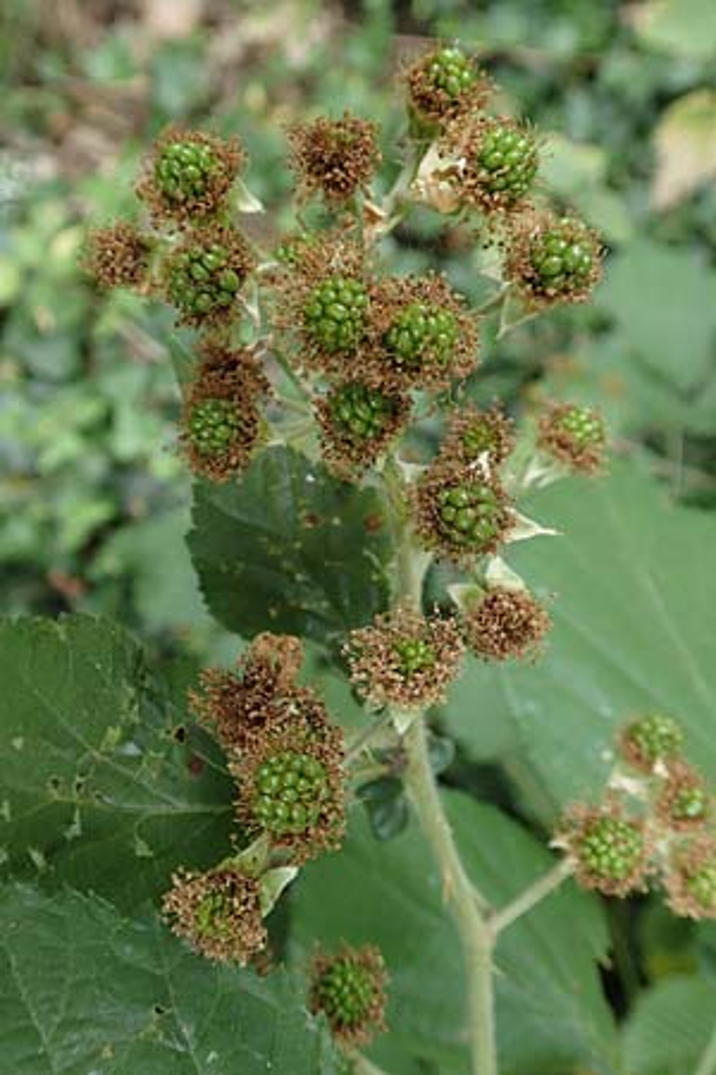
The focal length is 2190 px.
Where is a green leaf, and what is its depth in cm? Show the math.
Location: (289, 550)
Edges: (194, 519), (385, 581)
Size in the image = sqrt((385 - 194)^2 + (581 - 519)^2) = 201 px
True size: about 2.9 cm
Distance = focal length * true size / size in the image = 2190 * 2.9 / 201 = 31.6 cm
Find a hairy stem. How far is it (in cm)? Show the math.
Location: (531, 897)
Edges: (490, 928), (571, 865)
Size in the image = sqrt((571 - 490)^2 + (928 - 865)^2) = 103 px
True size: about 1.5 cm
Distance = focal length * true size / size in the image = 2190 * 1.5 / 103 = 31.9 cm
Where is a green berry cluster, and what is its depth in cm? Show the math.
Location: (289, 791)
Edges: (275, 834), (301, 756)
Size in the image = sqrt((301 - 275)^2 + (834 - 756)^2) = 82 px
True size: about 1.0 cm
Distance = focal length * true size / size in the image = 2190 * 1.0 / 82 = 26.7 cm
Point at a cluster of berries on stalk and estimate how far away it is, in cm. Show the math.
Location: (359, 426)
Edges: (344, 1042), (416, 60)
Size in the image = sqrt((416 - 344)^2 + (1042 - 60)^2) = 985 px
True size: about 12.6 cm
Distance = focal length * true size / size in the image = 2190 * 12.6 / 985 = 28.0 cm
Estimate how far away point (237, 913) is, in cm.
27.5
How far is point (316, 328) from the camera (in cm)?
26.8
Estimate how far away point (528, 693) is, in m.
0.380
